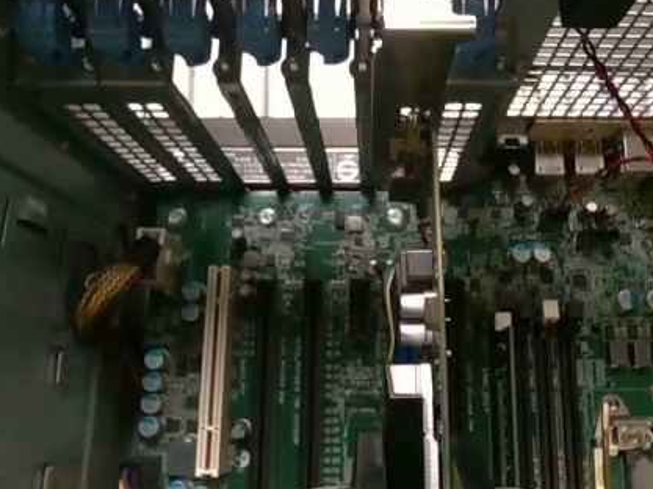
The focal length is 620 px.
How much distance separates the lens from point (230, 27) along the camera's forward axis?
0.176 meters

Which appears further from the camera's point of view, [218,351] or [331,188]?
[331,188]

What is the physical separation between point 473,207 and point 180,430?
16.2 centimetres

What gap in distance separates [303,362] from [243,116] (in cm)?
11.5

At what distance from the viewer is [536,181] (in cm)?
27.5

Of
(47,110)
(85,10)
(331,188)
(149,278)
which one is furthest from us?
(331,188)

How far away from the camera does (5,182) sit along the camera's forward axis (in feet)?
0.622

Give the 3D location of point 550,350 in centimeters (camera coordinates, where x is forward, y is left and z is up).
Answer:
(26.1, -9.7, -4.6)

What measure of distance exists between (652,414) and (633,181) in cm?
10.1

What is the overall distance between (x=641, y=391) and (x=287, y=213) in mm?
174

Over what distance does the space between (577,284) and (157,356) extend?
7.33 inches

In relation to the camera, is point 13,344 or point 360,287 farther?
point 360,287

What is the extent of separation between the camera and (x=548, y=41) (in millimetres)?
191

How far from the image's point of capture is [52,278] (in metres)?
0.217

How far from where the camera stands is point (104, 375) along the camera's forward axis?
0.255m

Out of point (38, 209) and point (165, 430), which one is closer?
point (38, 209)

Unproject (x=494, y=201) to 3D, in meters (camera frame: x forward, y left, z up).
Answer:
(0.281, -0.078, 0.020)

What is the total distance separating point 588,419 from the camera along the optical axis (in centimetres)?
25.7

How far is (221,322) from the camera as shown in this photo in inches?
10.48

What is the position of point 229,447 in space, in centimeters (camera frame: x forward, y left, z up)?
(26.5, 4.1, -8.5)

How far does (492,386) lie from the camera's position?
0.864ft

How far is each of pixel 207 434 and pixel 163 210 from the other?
4.03 inches

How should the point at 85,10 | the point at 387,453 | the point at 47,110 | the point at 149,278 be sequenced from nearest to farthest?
the point at 387,453 < the point at 85,10 < the point at 47,110 < the point at 149,278
